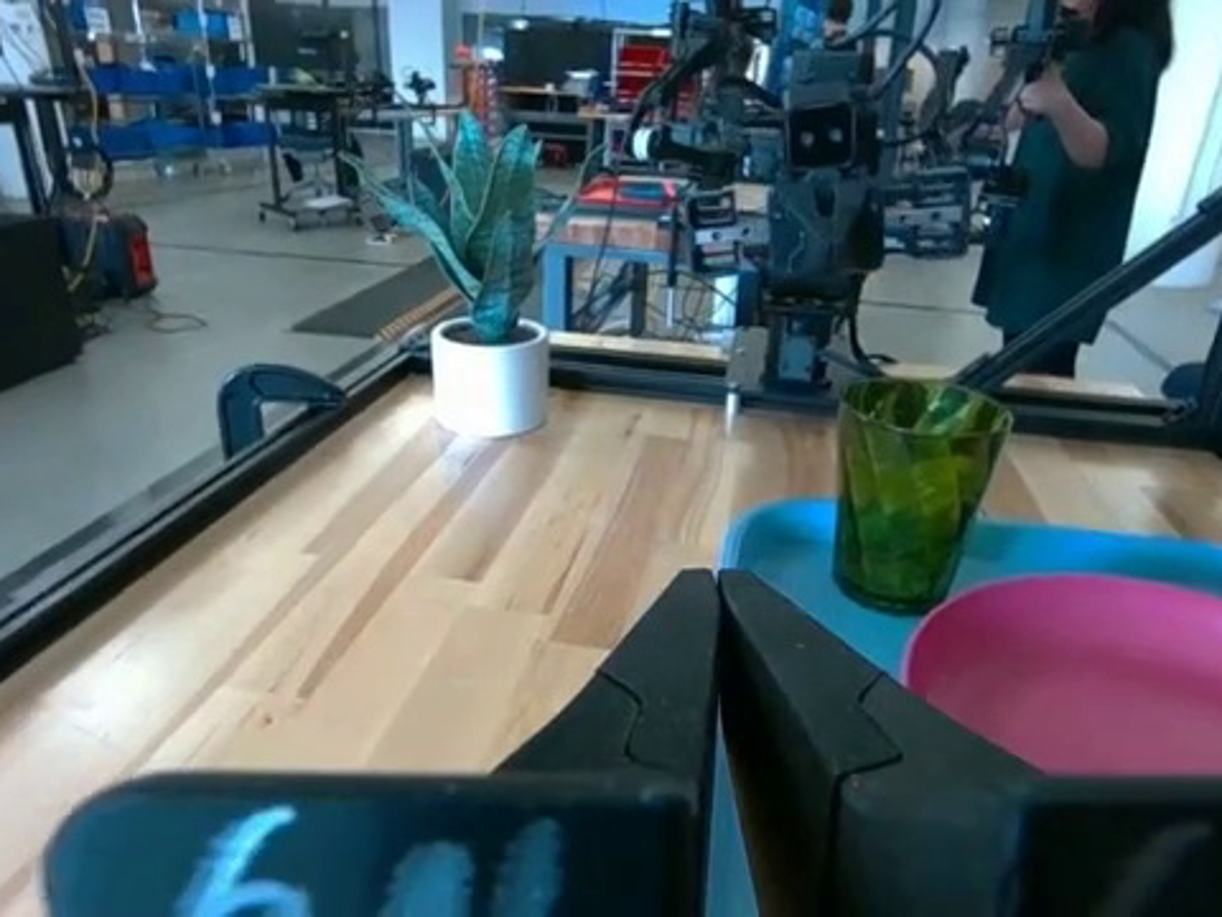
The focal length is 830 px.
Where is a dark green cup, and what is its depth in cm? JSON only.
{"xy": [887, 518], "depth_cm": 44.4}
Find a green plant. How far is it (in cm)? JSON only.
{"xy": [474, 225], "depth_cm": 60.9}
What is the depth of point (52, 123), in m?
3.439
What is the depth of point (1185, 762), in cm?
36.3
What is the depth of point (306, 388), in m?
0.656
